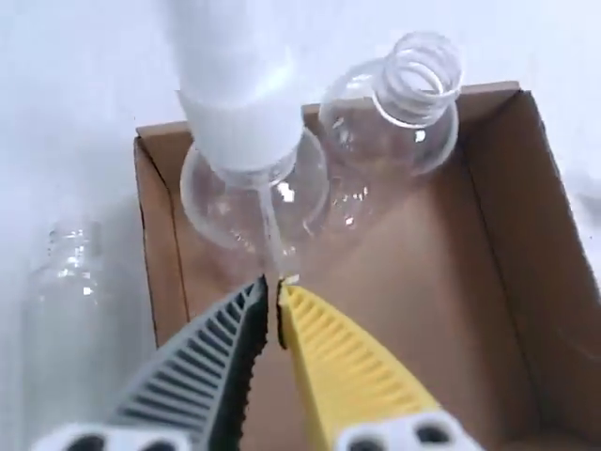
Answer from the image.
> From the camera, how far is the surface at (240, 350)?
10.2 centimeters
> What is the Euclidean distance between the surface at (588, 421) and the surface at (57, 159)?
25.1 centimeters
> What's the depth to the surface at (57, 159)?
19.2 centimeters
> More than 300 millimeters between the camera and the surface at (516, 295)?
No
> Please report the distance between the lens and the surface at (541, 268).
18.0 centimeters
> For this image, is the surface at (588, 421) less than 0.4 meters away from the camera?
Yes
